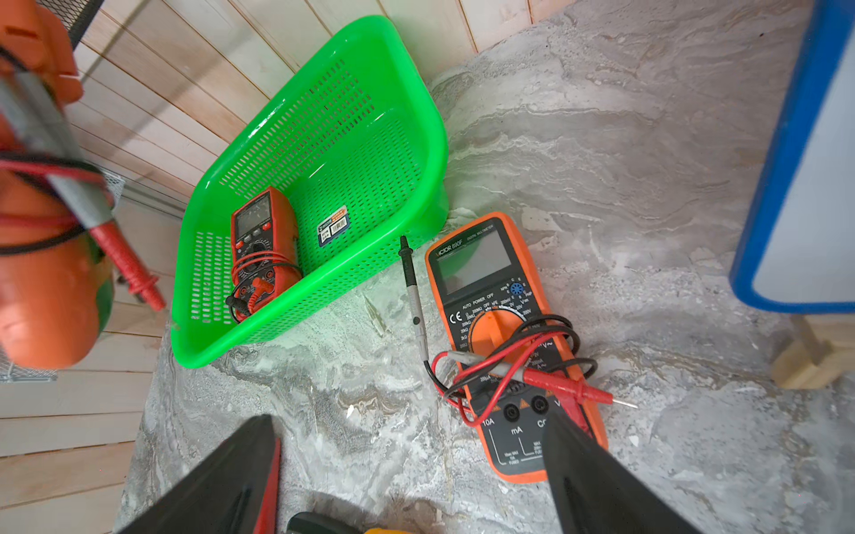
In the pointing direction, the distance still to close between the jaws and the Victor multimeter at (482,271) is 5.8 in.
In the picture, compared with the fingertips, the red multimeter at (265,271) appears higher.
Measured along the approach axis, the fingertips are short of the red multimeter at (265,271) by 9.7 in.
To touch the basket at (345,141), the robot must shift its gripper 3.6 in to the left, 1.7 in up and 14.8 in forward.
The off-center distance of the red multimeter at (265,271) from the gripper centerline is 6.8 in to the left.
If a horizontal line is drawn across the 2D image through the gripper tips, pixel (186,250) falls above it.
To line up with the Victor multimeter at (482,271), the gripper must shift right.
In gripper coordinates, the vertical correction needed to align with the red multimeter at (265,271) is 3.1 in down.
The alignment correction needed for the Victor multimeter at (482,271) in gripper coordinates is 2.2 in to the right and 0.9 in down.
